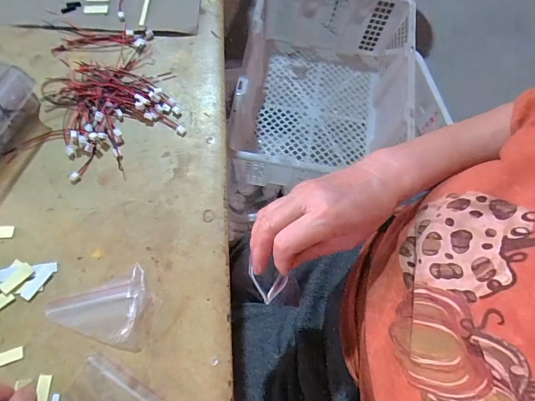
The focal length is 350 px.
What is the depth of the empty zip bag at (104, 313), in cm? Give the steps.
Endpoints: (46, 308), (148, 307)
Real size ≈ 8.6 cm
Size in the image = sqrt((148 - 46)^2 + (308 - 307)^2) = 102 px
Depth = focal length * real size / size in the image = 350 * 8.6 / 102 = 29.5 cm
